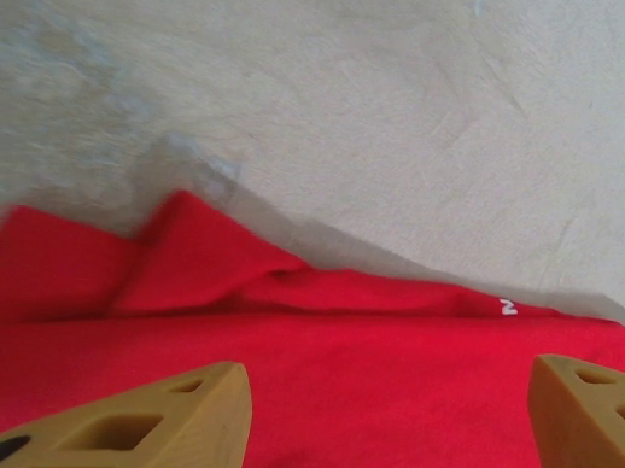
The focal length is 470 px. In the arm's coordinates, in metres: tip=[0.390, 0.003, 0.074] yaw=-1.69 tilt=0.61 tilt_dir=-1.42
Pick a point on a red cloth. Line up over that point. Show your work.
Red cloth: pixel (390, 397)
Spot straight below the gripper: (285, 283)
Error right in the picture ≈ 0.037 m
Error up in the picture ≈ -0.056 m
Picture right, in the arm's axes = (cos(yaw), sin(yaw)) = (cos(-1.69), sin(-1.69)) = (-0.119, -0.993)
Picture up, in the arm's axes = (-sin(yaw), cos(yaw)) = (0.993, -0.119)
Move = error right × picture right + error up × picture up = 0.037 × (-0.119, -0.993) + (-0.056) × (0.993, -0.119) = (-0.060, -0.030) m
Goal = tip + move = (0.390, 0.003) + (-0.060, -0.030) = (0.330, -0.027) m
Distance to move = √((-0.060)² + (-0.030)²) = 0.067 m
Lined up to begin with (within 0.02 m)? 0.067 ≥ 0.02, so no
